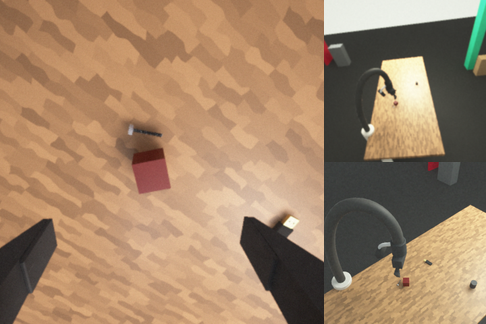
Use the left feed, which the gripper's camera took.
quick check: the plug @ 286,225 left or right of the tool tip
Right.
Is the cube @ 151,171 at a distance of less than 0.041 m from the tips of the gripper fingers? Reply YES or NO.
NO.
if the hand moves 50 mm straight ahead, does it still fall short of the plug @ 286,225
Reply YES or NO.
YES.
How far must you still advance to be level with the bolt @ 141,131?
116 mm.
